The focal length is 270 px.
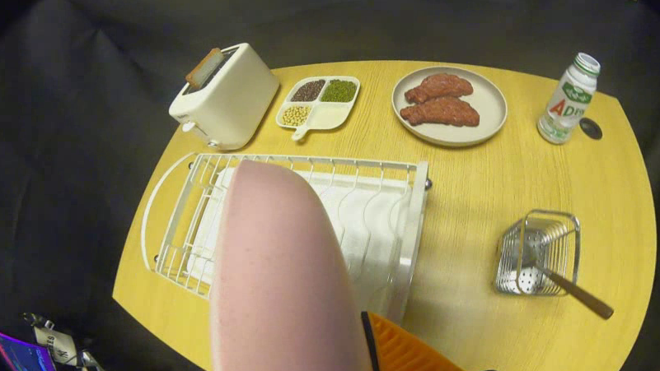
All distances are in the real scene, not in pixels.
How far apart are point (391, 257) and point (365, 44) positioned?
516mm

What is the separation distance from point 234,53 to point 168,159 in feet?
1.186

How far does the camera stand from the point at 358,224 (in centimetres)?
36.6

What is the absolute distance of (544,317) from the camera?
21.5 cm

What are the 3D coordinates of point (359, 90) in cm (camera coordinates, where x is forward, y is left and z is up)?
(51.9, -5.8, 22.3)

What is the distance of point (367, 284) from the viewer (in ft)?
1.049

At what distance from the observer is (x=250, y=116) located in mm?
516

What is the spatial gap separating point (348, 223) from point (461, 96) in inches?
13.15

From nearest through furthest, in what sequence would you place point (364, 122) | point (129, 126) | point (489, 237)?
point (489, 237)
point (364, 122)
point (129, 126)

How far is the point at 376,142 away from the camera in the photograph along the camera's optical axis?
0.438 m

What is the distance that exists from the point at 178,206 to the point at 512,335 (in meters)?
0.535

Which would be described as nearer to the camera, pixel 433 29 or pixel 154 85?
pixel 433 29

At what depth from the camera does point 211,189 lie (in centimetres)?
47.9

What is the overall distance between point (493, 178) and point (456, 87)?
21.3cm

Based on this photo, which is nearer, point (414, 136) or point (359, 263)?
point (359, 263)

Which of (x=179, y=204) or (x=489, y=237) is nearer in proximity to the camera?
(x=489, y=237)

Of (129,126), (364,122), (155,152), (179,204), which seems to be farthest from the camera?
(155,152)

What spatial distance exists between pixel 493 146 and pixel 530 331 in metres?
0.315

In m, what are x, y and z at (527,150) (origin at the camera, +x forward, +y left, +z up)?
(0.342, -0.309, 0.072)

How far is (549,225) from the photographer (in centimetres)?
23.9

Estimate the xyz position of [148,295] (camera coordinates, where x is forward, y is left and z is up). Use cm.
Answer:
(43.0, 38.9, -25.2)

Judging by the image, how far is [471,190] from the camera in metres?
0.345

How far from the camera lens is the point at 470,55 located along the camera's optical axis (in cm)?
46.0
